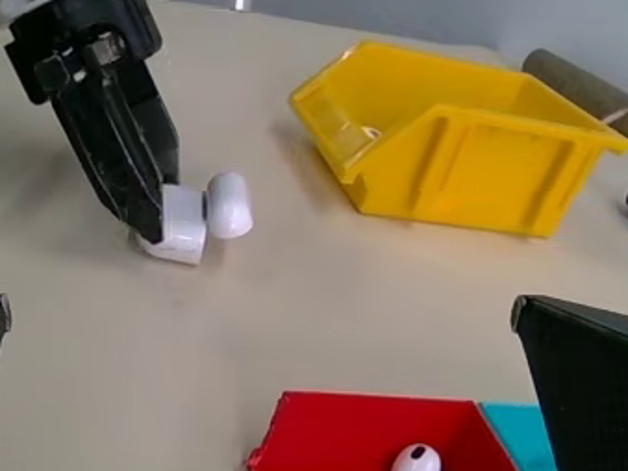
1. What distance is the surface at (x=223, y=345) from the camera at? (in mm) Answer in JSON.
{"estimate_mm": 308}
2. What distance is the surface at (x=180, y=219) from the camera at? (in mm) Answer in JSON.
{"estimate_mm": 346}
3. What distance is the surface at (x=10, y=279) from the camera at? (in mm) Answer in JSON.
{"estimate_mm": 298}
